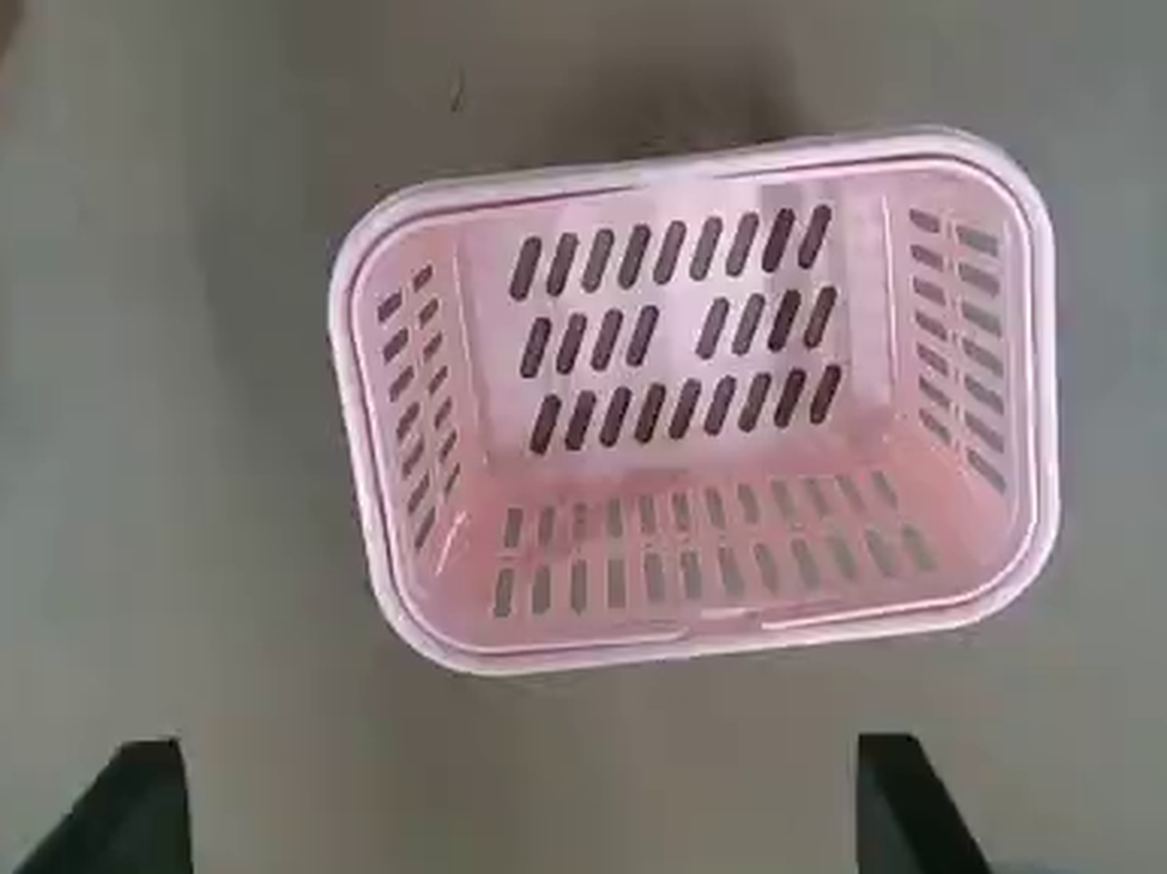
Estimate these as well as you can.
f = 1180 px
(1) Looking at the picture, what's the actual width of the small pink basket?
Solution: approximately 27.6 cm
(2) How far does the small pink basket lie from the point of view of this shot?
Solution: approximately 61.2 cm
